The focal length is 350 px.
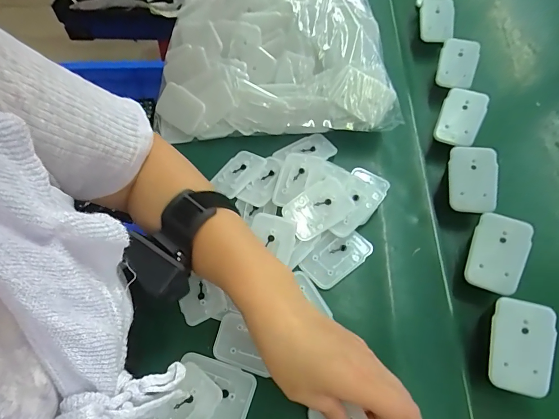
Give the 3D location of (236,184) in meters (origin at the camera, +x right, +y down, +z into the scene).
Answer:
(-0.049, -0.027, 0.392)

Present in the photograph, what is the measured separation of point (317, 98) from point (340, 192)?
0.11 metres

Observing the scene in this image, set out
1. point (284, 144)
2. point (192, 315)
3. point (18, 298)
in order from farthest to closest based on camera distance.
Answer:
point (284, 144)
point (192, 315)
point (18, 298)

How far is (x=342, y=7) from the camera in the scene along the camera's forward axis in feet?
1.31

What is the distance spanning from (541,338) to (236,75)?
0.38 m

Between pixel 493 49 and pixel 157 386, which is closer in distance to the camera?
pixel 157 386

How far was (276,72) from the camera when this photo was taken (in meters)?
0.42

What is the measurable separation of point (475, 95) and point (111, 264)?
40.2 cm

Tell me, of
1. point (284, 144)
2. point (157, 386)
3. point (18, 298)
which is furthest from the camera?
point (284, 144)

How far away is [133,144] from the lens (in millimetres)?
275

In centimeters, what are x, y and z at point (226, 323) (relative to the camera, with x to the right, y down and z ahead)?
(-5.0, 10.5, 31.4)

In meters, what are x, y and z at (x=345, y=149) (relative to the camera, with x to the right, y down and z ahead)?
(0.074, -0.068, 0.416)

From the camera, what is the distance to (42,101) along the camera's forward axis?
0.20 m

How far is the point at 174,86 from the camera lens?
0.43 m

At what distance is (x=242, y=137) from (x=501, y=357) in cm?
33.1

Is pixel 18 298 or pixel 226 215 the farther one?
pixel 226 215

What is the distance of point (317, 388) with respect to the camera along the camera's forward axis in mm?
222

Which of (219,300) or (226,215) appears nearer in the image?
(226,215)

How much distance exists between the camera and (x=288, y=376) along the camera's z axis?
0.742ft

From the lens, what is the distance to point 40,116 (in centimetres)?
20.0

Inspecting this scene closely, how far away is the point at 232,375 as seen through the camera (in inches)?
11.46

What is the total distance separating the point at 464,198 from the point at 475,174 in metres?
0.03

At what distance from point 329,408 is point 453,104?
34.0cm
